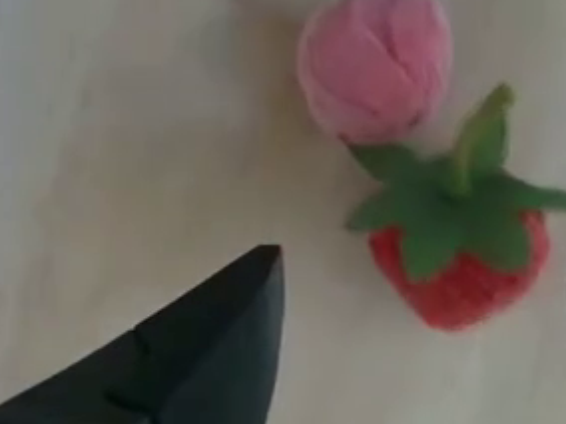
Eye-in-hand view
Locate the red strawberry with one point.
Answer:
(459, 249)
Find a pink ball and give the pixel.
Answer:
(375, 58)
